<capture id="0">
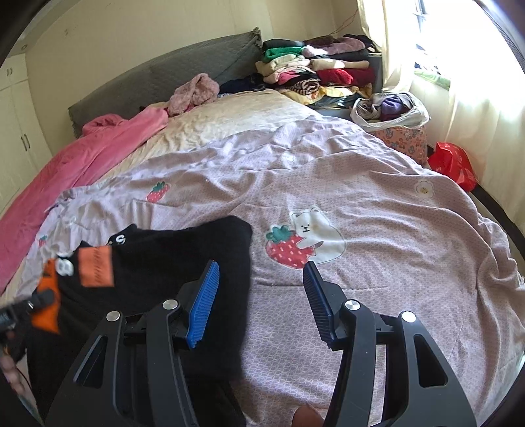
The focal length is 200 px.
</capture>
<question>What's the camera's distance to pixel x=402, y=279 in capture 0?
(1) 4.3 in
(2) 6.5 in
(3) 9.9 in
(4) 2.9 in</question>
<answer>2</answer>
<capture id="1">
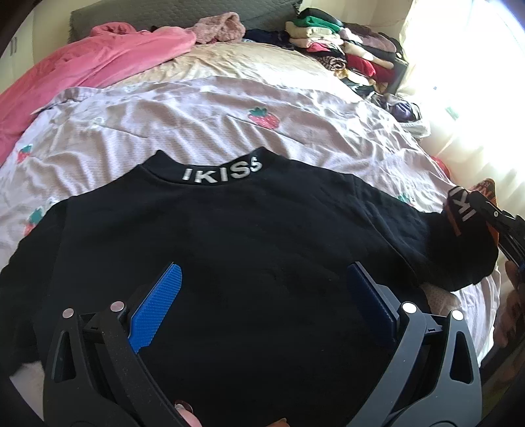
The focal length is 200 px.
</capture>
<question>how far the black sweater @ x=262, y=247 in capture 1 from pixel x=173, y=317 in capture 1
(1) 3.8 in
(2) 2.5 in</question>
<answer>1</answer>
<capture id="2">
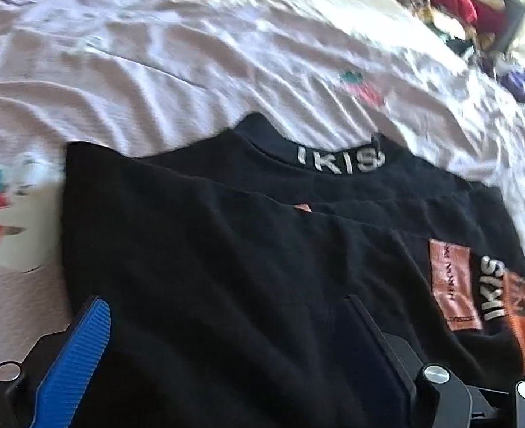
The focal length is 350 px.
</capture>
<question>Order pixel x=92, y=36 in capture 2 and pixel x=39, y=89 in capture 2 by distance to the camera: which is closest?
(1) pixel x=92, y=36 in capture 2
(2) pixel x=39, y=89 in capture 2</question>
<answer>2</answer>
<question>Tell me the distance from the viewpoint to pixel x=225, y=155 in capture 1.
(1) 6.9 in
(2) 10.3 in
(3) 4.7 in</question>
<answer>2</answer>
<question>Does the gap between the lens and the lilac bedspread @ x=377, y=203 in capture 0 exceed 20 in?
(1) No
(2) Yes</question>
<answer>1</answer>
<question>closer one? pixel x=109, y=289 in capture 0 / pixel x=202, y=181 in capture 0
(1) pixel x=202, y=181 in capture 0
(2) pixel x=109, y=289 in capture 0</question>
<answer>2</answer>
